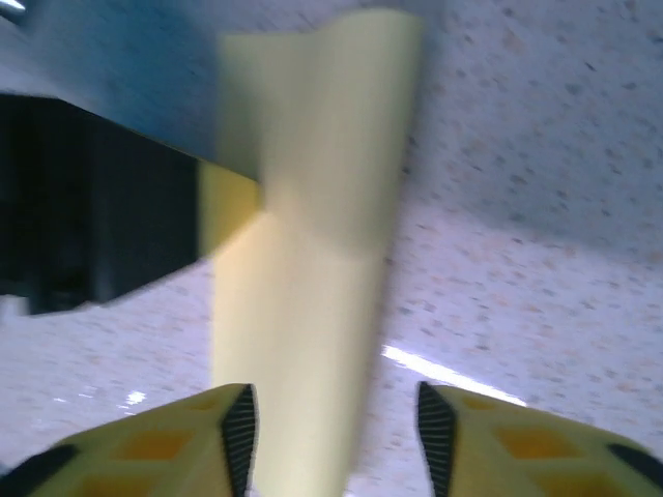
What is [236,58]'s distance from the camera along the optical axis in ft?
0.54

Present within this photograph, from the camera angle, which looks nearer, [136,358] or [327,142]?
[327,142]

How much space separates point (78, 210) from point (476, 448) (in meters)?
0.12

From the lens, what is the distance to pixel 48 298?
0.407 ft

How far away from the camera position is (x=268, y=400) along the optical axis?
0.19 meters

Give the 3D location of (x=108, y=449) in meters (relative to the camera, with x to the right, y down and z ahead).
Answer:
(-0.036, 0.031, 0.064)

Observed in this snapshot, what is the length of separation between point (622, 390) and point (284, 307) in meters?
0.13

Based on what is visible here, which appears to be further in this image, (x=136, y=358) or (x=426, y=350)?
(x=136, y=358)

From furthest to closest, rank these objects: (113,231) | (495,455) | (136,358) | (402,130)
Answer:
(136,358), (402,130), (113,231), (495,455)

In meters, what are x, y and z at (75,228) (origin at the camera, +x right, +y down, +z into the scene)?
(-0.078, -0.007, 0.121)

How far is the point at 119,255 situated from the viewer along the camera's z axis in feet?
0.41

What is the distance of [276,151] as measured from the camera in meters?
0.17

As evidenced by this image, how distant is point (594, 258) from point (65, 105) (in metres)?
0.17

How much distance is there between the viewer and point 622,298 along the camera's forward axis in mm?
133

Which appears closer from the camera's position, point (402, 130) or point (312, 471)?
point (402, 130)

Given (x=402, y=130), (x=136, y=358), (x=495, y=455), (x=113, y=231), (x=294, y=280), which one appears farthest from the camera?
(x=136, y=358)

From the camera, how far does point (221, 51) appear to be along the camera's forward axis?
0.17m

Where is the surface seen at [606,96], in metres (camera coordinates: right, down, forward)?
(0.084, -0.048, 0.124)

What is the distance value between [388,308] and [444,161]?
61 millimetres

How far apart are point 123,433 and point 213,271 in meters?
0.12

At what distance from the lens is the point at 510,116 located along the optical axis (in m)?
0.13

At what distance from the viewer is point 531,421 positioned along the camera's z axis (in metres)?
0.07

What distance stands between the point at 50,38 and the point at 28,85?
0.03 metres
